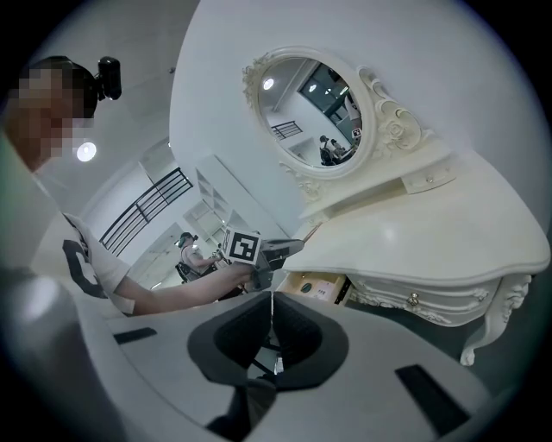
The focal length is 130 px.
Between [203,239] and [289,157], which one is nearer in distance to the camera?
[289,157]

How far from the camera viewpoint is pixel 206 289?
255mm

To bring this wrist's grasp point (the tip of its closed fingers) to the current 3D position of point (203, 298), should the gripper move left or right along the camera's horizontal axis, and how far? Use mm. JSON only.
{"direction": "left", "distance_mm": 147}

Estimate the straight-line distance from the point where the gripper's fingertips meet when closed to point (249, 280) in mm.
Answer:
217

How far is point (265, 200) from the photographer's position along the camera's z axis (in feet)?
4.164

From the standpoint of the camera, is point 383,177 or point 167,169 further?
point 167,169

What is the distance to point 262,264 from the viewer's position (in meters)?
0.274

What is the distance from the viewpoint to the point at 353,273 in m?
0.303

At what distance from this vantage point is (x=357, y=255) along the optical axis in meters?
0.325

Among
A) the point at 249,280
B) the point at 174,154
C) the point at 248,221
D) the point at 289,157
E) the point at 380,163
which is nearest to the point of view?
the point at 249,280

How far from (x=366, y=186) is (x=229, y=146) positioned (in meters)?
1.101

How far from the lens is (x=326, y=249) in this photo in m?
0.472

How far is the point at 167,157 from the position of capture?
3.161 m

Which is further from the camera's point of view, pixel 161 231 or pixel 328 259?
pixel 161 231

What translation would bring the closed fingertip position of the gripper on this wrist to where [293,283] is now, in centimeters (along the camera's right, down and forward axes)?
(11.2, 24.3, 54.0)

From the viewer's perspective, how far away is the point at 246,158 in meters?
0.998

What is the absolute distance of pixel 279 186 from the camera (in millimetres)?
971

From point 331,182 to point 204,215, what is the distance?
369.2 centimetres

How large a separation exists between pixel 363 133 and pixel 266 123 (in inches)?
20.19

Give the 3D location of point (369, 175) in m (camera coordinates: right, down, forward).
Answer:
(0.402, -0.215, 0.454)

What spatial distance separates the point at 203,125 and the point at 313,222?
4.643 feet

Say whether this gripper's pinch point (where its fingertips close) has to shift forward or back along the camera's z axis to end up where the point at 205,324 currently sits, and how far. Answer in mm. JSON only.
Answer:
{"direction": "back", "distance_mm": 51}

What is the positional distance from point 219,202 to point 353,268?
1.510 meters

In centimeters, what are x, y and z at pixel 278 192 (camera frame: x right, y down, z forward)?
(3.7, -27.7, 104.3)

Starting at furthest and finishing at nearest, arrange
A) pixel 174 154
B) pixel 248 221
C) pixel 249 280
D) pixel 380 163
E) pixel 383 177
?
pixel 174 154 > pixel 248 221 > pixel 380 163 > pixel 383 177 > pixel 249 280

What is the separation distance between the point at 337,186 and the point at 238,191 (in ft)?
3.390

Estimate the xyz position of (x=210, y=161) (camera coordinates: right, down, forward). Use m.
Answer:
(-0.696, -0.732, 1.277)
